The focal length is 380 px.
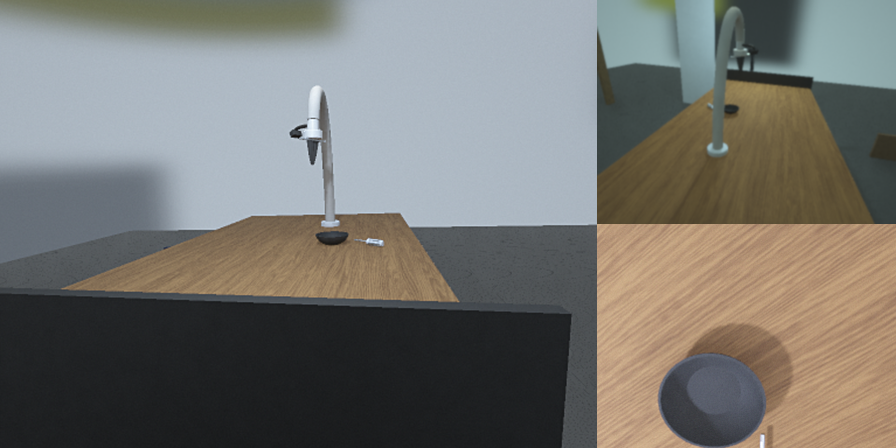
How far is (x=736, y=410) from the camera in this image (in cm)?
43.7

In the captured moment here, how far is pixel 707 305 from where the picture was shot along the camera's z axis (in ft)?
1.324

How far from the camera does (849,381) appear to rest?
43.2 centimetres

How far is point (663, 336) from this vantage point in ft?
1.360

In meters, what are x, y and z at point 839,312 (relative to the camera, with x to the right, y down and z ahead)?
(0.095, -0.024, 0.407)

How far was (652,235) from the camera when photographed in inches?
15.01

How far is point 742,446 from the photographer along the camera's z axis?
0.461 metres

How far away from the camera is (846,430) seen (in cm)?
45.3

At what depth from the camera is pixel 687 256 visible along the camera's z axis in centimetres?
38.8

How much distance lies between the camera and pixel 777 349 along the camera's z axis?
0.420 meters
